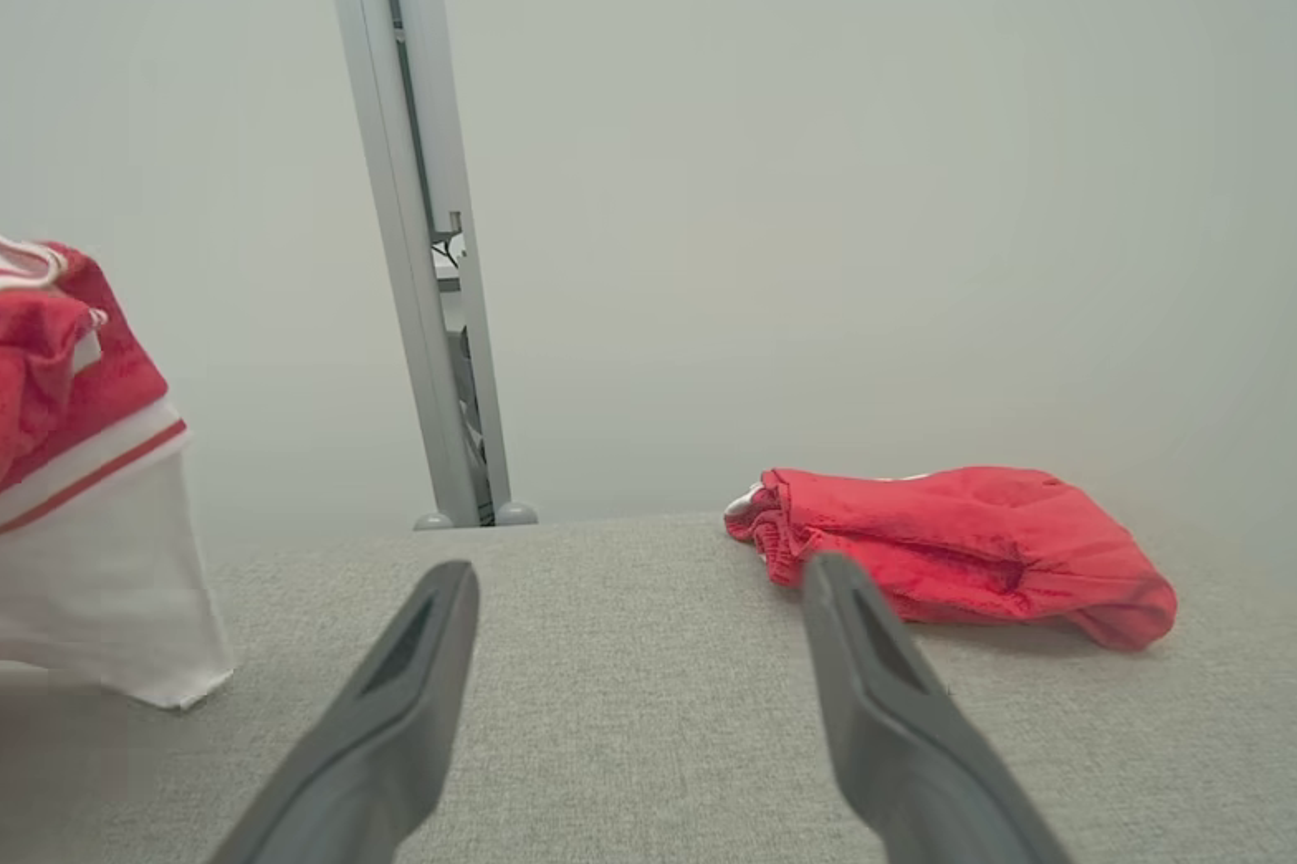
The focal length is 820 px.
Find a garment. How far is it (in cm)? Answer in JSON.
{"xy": [986, 545], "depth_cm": 31.4}
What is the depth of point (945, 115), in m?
0.62
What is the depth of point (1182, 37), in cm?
60.2
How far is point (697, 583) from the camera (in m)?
0.38
